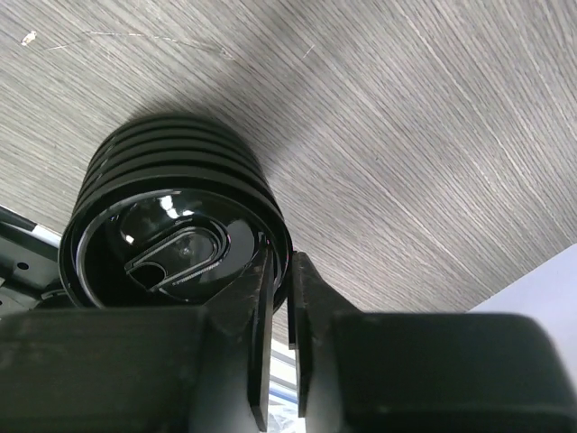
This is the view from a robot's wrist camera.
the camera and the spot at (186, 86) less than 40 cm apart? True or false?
True.
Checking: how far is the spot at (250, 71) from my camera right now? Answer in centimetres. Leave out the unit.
17.5
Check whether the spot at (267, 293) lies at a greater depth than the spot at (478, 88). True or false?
False.
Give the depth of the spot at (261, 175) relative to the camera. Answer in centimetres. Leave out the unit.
17.6
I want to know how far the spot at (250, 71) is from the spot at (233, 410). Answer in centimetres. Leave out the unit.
15.5
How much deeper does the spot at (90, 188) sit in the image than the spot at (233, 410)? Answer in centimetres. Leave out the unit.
7.9
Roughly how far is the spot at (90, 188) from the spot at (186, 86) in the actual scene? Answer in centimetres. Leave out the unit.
6.9
